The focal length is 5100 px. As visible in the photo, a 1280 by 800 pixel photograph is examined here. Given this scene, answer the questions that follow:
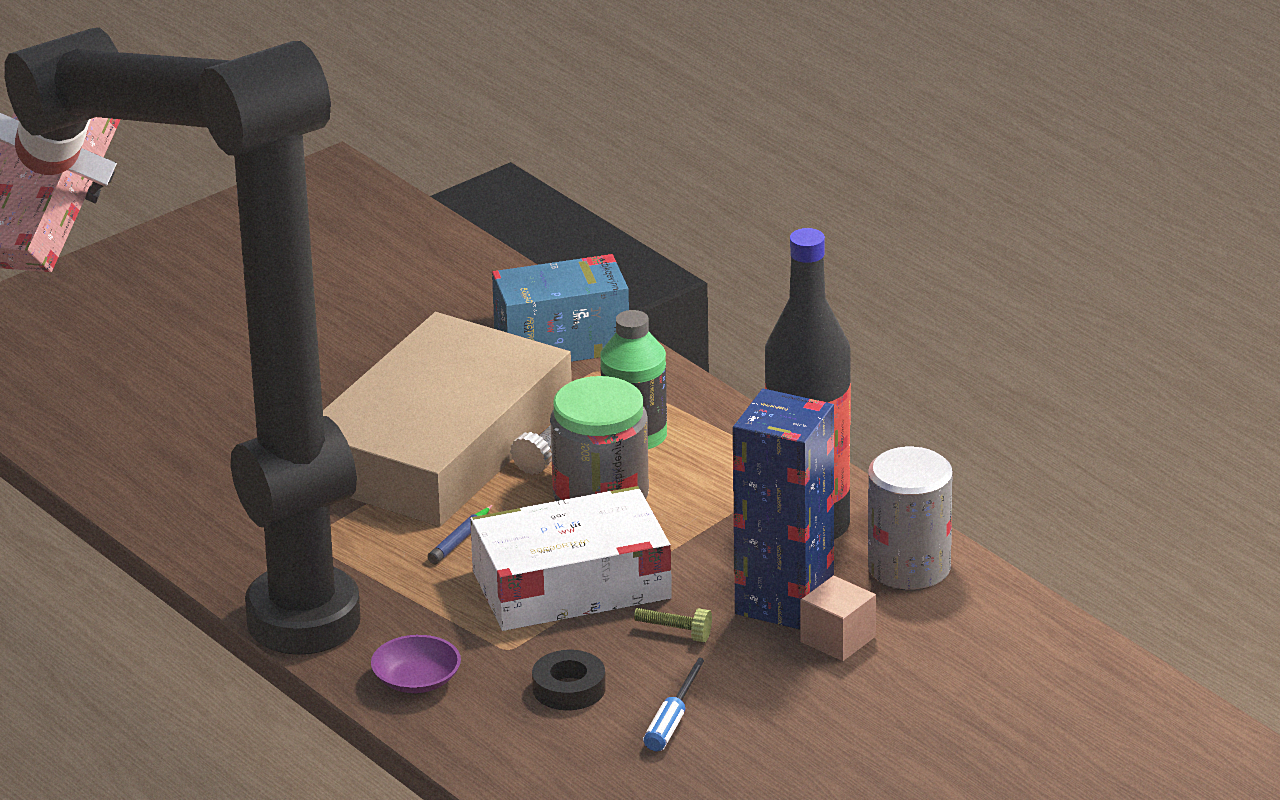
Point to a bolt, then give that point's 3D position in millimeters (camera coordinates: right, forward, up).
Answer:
[532,451], at (-99, 4685, -47)

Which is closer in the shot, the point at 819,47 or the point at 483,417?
the point at 483,417

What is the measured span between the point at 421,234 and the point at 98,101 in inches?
28.05

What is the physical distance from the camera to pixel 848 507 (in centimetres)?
460.7

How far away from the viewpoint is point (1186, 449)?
21.026ft

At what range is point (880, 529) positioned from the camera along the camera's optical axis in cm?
450.7

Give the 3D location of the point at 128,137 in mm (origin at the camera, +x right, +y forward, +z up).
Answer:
(-715, 7125, 367)

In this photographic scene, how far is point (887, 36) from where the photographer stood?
24.038ft

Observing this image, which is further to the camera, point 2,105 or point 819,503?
point 2,105

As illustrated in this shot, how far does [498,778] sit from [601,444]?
40.1cm

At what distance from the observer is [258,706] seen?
5.989 meters

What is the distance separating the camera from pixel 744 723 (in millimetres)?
4371

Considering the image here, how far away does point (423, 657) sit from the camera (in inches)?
175.28

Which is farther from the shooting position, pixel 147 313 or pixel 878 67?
pixel 878 67

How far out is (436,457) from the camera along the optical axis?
4621 millimetres

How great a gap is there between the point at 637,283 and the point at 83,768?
33.81 inches

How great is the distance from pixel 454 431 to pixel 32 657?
1554 millimetres

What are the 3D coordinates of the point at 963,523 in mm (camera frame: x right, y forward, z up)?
(399, 6280, -152)
